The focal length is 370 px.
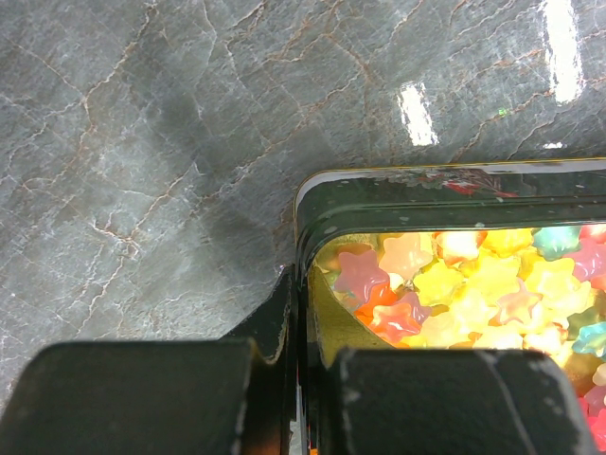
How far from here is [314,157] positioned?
0.15m

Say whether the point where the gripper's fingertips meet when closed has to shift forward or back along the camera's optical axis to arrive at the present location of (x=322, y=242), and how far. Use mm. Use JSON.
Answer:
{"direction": "back", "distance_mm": 38}

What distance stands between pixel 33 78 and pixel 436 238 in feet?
0.53

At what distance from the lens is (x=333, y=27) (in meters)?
0.13

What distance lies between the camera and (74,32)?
126 mm

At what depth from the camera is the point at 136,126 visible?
139 millimetres

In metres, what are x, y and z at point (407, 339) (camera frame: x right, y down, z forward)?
(0.044, 0.049, 0.164)

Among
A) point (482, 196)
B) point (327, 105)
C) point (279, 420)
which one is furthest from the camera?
point (327, 105)

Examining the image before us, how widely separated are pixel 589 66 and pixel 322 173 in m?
0.11

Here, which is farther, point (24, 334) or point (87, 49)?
point (24, 334)

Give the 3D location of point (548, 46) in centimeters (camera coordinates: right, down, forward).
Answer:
(9.3, -7.0, 14.2)

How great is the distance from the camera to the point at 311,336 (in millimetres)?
83

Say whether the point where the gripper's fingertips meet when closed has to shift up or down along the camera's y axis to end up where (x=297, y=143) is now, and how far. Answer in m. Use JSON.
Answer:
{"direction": "up", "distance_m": 0.052}

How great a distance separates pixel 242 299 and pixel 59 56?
116mm

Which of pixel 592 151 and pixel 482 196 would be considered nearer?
pixel 482 196

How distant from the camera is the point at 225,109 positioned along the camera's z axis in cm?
14.0

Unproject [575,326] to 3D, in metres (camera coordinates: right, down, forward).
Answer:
(0.122, 0.045, 0.168)

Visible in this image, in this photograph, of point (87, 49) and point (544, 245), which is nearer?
point (87, 49)

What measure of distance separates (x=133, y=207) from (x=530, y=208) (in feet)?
0.47

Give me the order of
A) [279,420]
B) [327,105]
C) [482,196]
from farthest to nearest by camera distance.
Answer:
1. [327,105]
2. [482,196]
3. [279,420]

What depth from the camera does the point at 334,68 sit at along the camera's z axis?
0.14 meters

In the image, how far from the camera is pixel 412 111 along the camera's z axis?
14.6cm

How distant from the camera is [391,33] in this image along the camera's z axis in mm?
135

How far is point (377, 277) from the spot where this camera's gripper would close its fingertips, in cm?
3.0

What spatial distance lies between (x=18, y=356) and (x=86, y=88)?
0.13m

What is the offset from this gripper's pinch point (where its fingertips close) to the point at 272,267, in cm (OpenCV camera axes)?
(-1.4, -0.1, 1.5)

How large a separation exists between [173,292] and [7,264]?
6.8 cm
